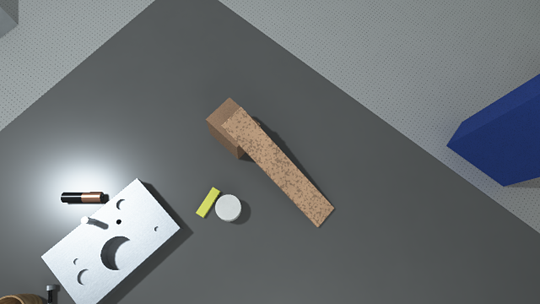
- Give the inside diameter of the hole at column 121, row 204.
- 0.02 m
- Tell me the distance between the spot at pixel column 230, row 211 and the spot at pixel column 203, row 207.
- 0.05 m
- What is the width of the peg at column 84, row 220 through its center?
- 0.01 m
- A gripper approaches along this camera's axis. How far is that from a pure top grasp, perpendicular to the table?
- 18 degrees
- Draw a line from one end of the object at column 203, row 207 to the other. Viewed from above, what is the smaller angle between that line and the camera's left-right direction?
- 59 degrees
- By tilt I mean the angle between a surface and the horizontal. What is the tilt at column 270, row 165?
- 21 degrees
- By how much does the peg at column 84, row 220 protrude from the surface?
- 0.03 m
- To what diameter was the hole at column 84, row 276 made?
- 0.02 m
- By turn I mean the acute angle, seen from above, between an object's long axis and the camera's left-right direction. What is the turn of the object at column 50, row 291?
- 80 degrees
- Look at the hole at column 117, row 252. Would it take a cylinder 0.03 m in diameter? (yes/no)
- yes
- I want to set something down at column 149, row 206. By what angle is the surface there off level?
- 0 degrees
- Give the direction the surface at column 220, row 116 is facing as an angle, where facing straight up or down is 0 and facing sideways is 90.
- 0 degrees
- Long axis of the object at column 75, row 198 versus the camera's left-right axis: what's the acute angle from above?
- 1 degree
